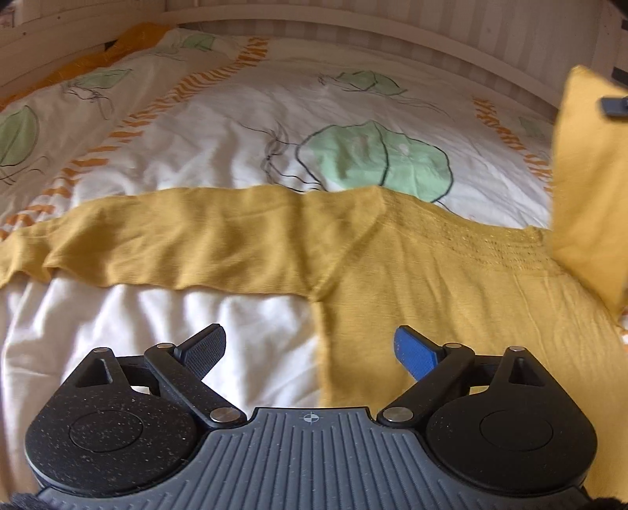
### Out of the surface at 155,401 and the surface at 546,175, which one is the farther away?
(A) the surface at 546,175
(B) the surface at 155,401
A

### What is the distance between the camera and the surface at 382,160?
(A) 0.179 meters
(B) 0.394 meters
B

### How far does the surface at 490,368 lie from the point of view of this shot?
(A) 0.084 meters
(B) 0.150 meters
A

